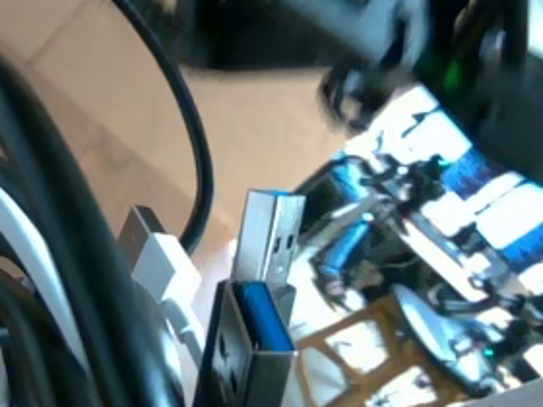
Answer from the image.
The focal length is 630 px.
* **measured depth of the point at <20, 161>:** 7.4cm
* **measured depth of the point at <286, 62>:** 26.2cm
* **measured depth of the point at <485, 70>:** 32.8cm
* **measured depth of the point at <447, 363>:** 222.7cm
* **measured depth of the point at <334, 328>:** 266.4cm
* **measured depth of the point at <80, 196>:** 7.2cm
